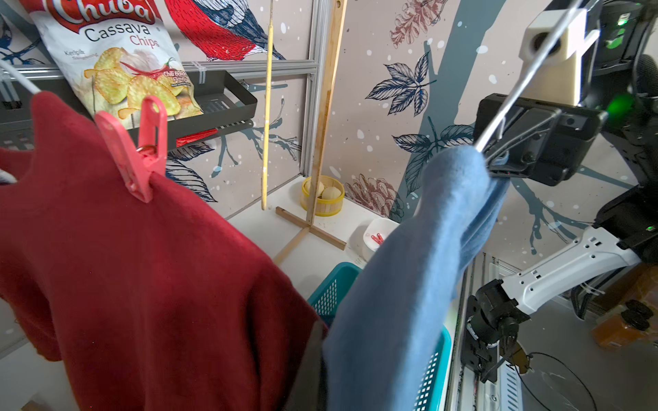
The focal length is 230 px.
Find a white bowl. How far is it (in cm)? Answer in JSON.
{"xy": [382, 226], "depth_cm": 78.2}
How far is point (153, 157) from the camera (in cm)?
12.1
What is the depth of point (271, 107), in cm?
80.9
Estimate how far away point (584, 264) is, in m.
0.407
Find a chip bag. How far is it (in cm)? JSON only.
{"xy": [108, 43], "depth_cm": 34.2}
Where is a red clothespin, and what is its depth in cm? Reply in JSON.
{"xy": [138, 161], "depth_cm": 11.3}
